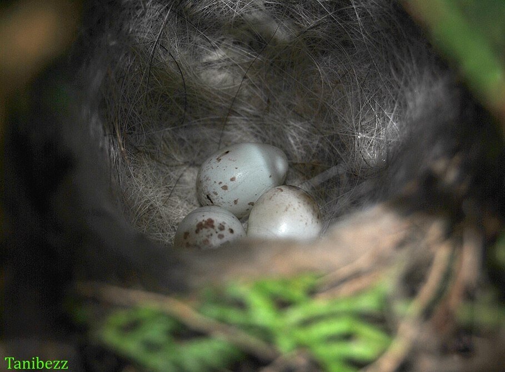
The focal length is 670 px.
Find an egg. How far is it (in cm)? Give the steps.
Position in the image: (240, 176)
Edges: (198, 195), (285, 156)
Apparent size = sqrt((285 - 198)^2 + (195 - 156)^2) = 95 px
Physical size: about 1.6 cm
Distance = focal length * physical size / apparent size = 670 * 1.6 / 95 = 11.3 cm
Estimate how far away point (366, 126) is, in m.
0.109
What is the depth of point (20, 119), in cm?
7.9
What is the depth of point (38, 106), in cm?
8.1
